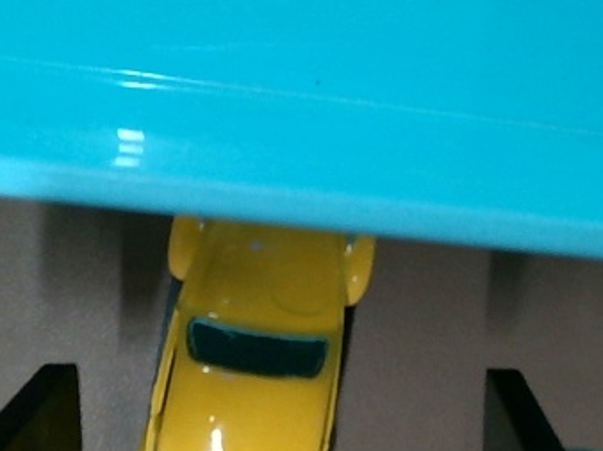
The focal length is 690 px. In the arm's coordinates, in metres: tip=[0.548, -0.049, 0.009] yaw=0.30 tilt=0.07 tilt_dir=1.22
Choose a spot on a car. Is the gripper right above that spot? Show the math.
Car: pixel (243, 387)
Spot straight below the gripper: (288, 384)
Offset right in the picture ≈ -0.009 m
Offset up in the picture ≈ 0.006 m
Picture right, in the arm's axes = (cos(yaw), sin(yaw)) = (cos(0.30), sin(0.30)) = (0.955, 0.296)
Picture up, in the arm's axes = (-sin(yaw), cos(yaw)) = (-0.296, 0.955)
Move = offset right * picture right + offset up * picture up = -0.009 * (0.955, 0.296) + 0.006 * (-0.296, 0.955) = (-0.010, 0.003) m
New position = tip + move = (0.548, -0.049) + (-0.010, 0.003) = (0.538, -0.046) m
Distance to move = sqrt((-0.010)^2 + 0.003^2) = 0.010 m
Lined up (within 0.02 m)? 0.010 < 0.02, so yes
